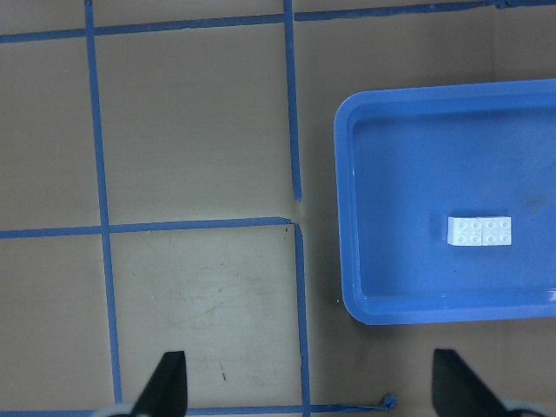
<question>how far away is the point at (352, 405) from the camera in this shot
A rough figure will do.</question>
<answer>51 cm</answer>
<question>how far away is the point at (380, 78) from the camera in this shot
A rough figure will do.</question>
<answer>48 cm</answer>
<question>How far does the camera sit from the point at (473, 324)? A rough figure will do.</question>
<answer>49 cm</answer>
